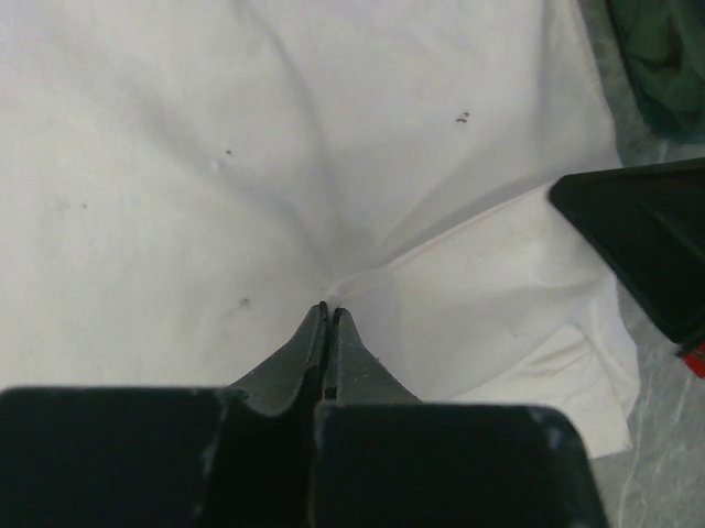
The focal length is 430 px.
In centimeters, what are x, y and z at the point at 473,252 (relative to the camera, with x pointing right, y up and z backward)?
(7.4, 0.9, -26.2)

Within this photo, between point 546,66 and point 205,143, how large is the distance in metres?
0.216

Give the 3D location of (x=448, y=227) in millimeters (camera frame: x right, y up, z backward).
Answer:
(58, 23, -254)

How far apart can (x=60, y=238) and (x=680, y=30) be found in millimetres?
360

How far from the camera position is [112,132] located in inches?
7.36

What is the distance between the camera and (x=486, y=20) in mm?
251

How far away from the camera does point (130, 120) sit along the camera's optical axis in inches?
7.44

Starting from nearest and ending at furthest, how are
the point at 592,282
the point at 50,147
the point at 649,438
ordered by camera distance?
the point at 50,147 → the point at 592,282 → the point at 649,438

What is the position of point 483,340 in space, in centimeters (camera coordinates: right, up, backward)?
(8.3, -4.6, -27.1)

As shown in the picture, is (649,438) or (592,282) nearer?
(592,282)

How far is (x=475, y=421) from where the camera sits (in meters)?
0.032

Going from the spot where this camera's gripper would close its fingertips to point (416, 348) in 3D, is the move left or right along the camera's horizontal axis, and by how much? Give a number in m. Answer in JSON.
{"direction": "right", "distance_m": 0.045}

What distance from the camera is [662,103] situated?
0.299 m

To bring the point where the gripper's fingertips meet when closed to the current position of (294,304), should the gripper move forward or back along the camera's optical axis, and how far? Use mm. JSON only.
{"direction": "forward", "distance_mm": 75}

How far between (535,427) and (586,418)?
336mm

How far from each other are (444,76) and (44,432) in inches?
10.09

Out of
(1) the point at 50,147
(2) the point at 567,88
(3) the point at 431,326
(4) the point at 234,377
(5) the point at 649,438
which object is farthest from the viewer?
(5) the point at 649,438

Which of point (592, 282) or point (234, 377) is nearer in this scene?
point (234, 377)

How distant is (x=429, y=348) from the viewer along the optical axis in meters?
0.257

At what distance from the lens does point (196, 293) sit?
0.206 meters

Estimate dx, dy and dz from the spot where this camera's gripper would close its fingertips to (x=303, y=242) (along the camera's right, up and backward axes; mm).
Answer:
(-19, 30, -74)

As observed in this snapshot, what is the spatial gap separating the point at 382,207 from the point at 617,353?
220mm

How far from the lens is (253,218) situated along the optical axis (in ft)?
0.698

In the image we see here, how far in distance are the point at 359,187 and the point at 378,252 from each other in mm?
37

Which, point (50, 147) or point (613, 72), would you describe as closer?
point (50, 147)

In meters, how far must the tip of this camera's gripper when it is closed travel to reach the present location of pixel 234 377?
0.093

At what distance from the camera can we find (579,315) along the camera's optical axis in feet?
0.983
